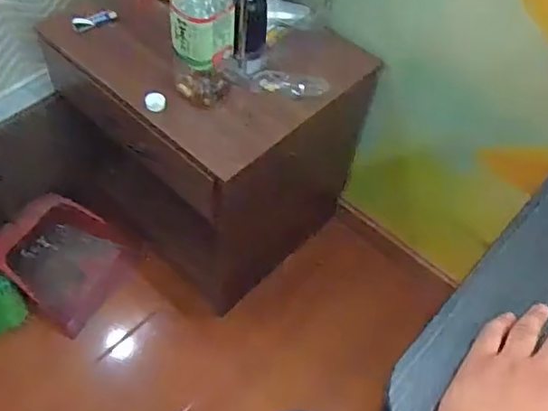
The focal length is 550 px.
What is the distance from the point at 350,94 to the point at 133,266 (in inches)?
24.27

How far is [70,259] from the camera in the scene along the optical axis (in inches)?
49.93

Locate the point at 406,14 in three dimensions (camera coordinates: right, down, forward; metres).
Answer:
(0.223, -0.324, 0.949)

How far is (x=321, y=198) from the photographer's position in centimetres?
117.5

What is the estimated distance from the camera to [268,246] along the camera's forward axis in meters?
1.110

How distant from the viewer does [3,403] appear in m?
1.174

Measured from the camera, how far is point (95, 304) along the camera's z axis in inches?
48.72

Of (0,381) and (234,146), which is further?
(0,381)

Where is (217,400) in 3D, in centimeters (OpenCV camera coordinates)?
(-11.4, 39.3, 110.8)

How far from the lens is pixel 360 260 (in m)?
1.114

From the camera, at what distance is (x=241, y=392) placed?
43.57 inches

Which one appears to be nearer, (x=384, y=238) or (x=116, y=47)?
(x=116, y=47)

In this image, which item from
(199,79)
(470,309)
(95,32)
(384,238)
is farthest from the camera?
(384,238)

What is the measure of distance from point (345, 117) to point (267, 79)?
271 mm

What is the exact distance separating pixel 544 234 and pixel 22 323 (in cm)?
102.9

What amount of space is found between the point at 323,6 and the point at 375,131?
0.255 m

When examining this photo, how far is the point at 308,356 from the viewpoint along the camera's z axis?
3.645ft

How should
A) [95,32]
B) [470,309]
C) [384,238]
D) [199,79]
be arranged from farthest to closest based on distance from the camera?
[384,238] > [95,32] > [199,79] > [470,309]

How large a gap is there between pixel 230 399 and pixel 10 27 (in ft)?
2.792

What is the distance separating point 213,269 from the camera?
1.043 metres

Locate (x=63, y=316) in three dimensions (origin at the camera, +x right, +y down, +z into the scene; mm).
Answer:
(-463, 245, 1196)

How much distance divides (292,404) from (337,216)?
15.08 inches

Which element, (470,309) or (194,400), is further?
(194,400)
